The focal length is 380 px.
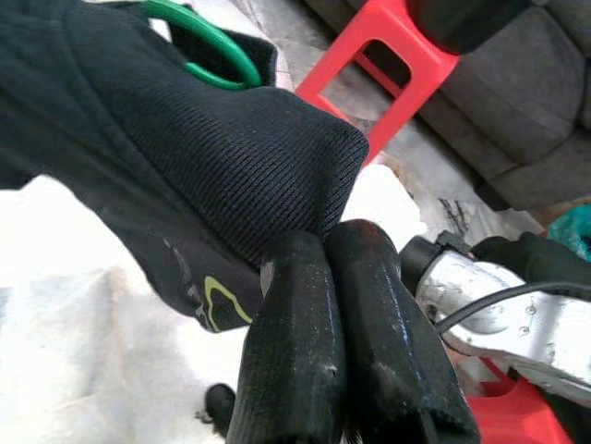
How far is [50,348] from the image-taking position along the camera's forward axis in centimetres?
66.8

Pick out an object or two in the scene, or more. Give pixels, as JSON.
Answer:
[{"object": "green hanger", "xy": [242, 64]}]

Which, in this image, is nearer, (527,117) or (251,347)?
(251,347)

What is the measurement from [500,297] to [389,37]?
805mm

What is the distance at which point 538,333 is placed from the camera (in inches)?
9.66

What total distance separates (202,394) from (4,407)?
0.323m

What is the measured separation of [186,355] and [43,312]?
0.897 feet

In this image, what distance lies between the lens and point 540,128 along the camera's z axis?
3.844ft

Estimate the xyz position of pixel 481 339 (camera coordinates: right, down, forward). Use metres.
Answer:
(0.126, 0.082, 0.255)

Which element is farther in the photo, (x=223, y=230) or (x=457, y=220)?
(x=457, y=220)

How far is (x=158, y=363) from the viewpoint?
0.733 m

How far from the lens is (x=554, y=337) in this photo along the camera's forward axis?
24.1cm

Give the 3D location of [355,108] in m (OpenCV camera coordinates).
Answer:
(0.190, -0.371, 1.238)

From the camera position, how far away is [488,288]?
24.7 cm

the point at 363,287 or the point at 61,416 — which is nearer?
the point at 363,287

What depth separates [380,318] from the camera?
61 mm

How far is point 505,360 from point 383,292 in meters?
0.249

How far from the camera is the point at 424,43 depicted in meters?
0.852
